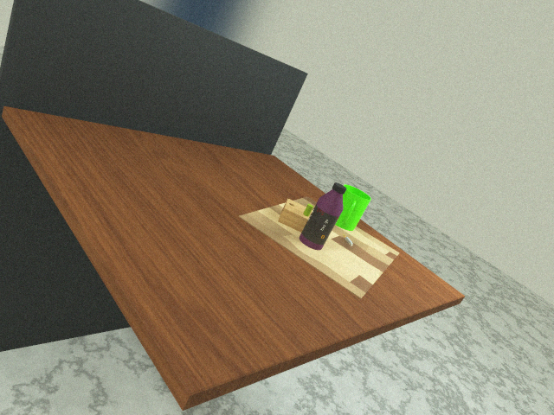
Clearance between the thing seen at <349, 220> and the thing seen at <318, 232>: 15.6 centimeters
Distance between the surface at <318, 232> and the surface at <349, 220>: 24.8 centimeters
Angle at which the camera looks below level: 19°
